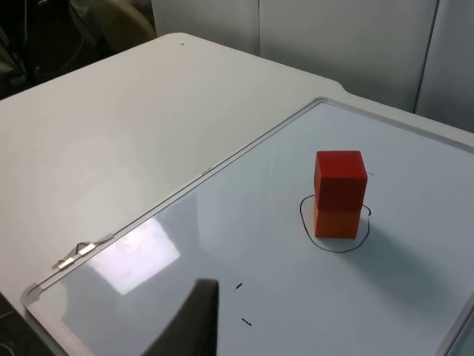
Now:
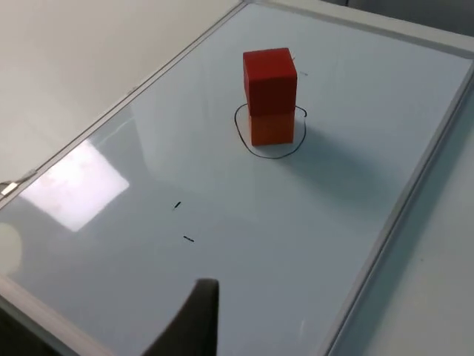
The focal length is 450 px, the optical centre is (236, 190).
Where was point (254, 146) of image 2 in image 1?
[317, 237]
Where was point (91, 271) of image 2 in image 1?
[151, 339]
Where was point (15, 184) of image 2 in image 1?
[93, 245]
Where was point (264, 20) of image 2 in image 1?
[335, 119]
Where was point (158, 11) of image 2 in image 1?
[237, 102]
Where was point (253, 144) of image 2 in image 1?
[316, 235]
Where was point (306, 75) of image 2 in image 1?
[372, 175]
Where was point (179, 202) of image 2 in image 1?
[241, 283]
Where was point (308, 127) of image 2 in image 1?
[371, 226]
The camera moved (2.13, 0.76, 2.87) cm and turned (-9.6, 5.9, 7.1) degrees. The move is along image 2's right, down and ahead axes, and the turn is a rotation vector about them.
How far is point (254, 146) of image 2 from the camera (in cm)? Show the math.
Match in image 1: (317, 237)
Lens distortion: small
Without the rotation = (317, 237) rotated by (9.6, -5.9, -7.1) degrees = (270, 154)
Shift in x = 270 - 254 = 16 px
Pixels from centre = 270 - 236 = 34 px
Depth = (focal length * move right - pixels from centre * move ahead) / shift = (450 * 2.13 - 34 * 2.87) / 16 = (958.5 - 97.58) / 16 = 860.92 / 16 = 53.8 cm
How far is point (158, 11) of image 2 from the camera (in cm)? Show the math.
Match in image 1: (237, 102)
Lens distortion: small
Without the rotation = (237, 102) rotated by (9.6, -5.9, -7.1) degrees = (173, 23)
Shift in x = 173 - 158 = 15 px
Pixels from centre = 173 - 236 = -63 px
Depth = (focal length * move right - pixels from centre * move ahead) / shift = (450 * 2.13 - (-63) * 2.87) / 15 = (958.5 - (-180.81)) / 15 = 1139.31 / 15 = 76.0 cm
